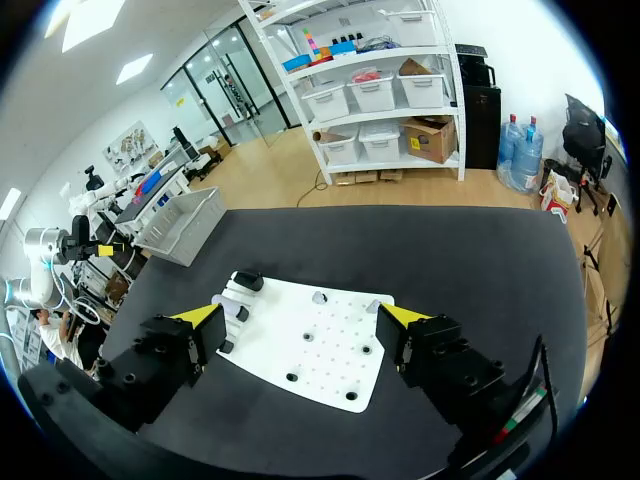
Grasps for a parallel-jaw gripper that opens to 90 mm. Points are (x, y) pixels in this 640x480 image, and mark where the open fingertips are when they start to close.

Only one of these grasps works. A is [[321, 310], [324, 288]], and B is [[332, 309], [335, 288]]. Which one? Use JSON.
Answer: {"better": "A", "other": "misses"}

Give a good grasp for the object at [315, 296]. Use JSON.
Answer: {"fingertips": [[319, 309], [321, 289]]}

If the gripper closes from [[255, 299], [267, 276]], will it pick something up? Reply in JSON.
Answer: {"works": true}

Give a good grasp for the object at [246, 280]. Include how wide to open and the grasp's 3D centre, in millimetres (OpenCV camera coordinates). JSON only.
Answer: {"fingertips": [[237, 291], [272, 279]], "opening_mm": 72, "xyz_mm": [-93, 91, 354]}

